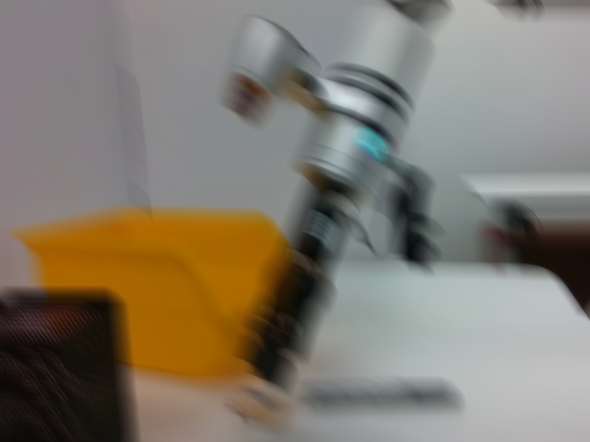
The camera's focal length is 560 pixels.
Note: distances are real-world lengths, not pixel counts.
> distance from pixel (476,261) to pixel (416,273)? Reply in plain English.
That's roughly 2056 millimeters.
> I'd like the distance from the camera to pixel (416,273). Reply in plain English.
I'd say 755 millimeters.
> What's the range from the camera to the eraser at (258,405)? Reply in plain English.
The camera is 399 millimeters from the eraser at (258,405).
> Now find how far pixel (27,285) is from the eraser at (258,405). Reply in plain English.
Estimated: 375 millimeters.
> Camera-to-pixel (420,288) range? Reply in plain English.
About 689 millimeters.
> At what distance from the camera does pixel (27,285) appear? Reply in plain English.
It's about 646 millimeters away.
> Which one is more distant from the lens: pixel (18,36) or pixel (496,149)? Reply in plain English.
Pixel (496,149) is deeper.
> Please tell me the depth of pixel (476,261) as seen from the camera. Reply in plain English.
2677 millimeters, roughly.
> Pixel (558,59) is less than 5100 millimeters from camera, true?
yep
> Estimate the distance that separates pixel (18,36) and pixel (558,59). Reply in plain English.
I'd say 2381 millimeters.
